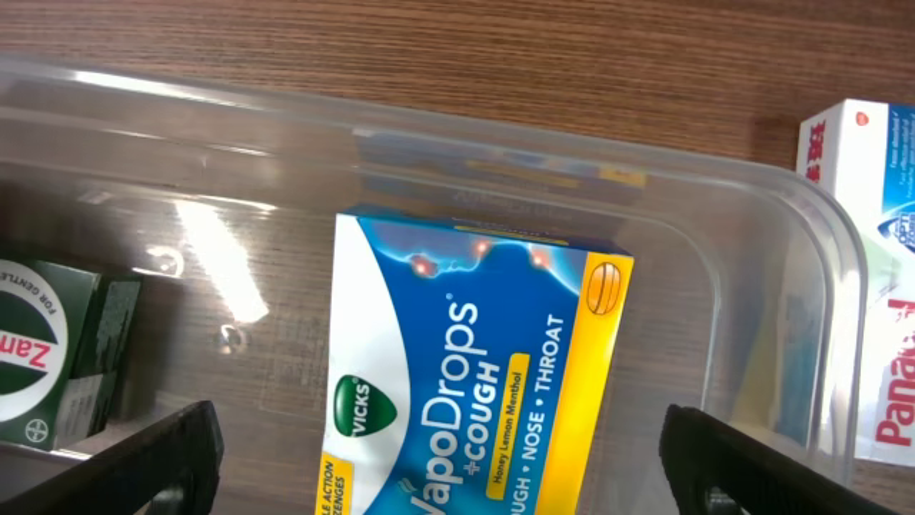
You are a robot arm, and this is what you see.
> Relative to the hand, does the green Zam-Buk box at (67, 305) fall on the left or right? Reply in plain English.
Hmm, left.
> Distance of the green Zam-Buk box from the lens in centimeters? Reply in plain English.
It's 15.7 cm away.
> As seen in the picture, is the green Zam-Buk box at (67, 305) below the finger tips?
No.
